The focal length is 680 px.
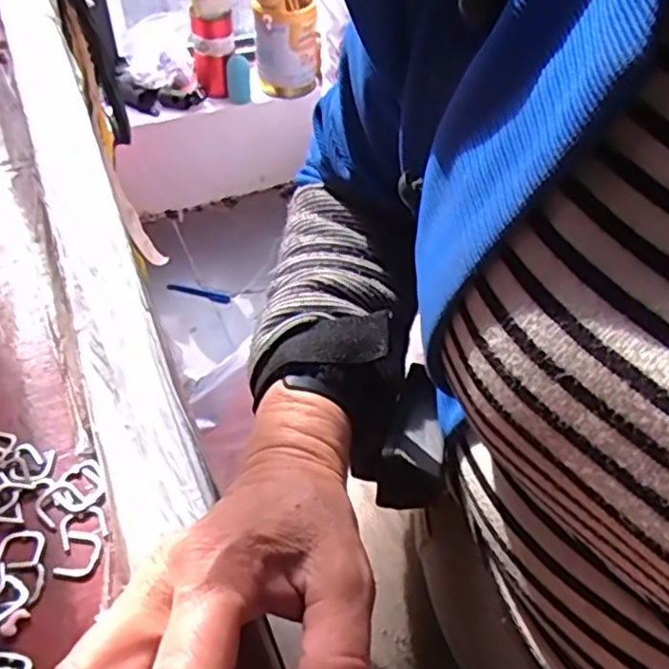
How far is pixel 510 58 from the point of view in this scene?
0.181 metres

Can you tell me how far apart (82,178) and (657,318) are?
1.279 feet

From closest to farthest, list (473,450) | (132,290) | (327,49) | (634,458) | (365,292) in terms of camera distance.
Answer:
(634,458)
(473,450)
(365,292)
(132,290)
(327,49)

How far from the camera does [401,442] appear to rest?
0.956 ft

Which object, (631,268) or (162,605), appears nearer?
(631,268)

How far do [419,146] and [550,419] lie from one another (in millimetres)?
110

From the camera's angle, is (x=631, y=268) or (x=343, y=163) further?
(x=343, y=163)

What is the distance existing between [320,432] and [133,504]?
0.091 meters

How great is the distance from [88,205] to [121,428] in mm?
170

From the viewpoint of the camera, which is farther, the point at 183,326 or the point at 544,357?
the point at 183,326

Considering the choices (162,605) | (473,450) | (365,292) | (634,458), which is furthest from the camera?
(365,292)

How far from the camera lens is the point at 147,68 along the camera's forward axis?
4.552 ft

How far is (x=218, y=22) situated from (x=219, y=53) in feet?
0.186

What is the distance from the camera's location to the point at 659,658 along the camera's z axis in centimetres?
22.2

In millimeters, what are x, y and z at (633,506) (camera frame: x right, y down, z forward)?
(74, 42, 166)

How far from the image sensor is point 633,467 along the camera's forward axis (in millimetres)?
163

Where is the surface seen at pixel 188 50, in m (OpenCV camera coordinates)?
(-0.296, -0.577, 1.401)

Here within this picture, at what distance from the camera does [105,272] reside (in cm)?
39.0

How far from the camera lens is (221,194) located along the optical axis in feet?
5.014

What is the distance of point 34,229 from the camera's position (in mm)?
434

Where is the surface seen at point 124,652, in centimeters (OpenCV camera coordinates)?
(-5.9, 8.9, 19.4)

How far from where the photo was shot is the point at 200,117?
4.592 ft

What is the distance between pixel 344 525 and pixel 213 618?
0.059 m
